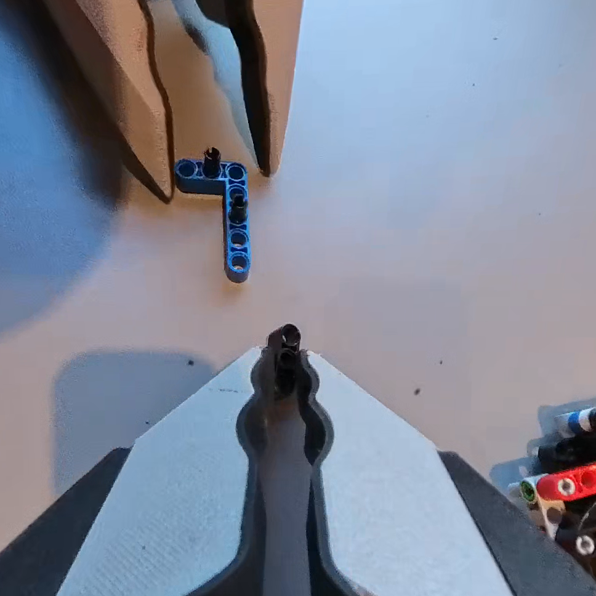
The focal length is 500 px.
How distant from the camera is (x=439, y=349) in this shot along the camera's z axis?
173 mm

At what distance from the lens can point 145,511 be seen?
75 mm

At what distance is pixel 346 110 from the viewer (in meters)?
0.206

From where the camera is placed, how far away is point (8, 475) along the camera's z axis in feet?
0.429

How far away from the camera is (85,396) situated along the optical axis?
144 millimetres

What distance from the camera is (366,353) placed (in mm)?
167

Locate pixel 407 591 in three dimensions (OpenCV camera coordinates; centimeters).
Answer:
(1.5, 4.1, 6.2)

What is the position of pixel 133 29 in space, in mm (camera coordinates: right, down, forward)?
(-43, -65, 146)

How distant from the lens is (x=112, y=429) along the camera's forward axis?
0.464 ft

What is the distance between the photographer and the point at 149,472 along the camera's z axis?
3.31 inches

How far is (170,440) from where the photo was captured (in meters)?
0.093

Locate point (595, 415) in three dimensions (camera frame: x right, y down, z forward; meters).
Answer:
(0.090, 0.038, 0.148)
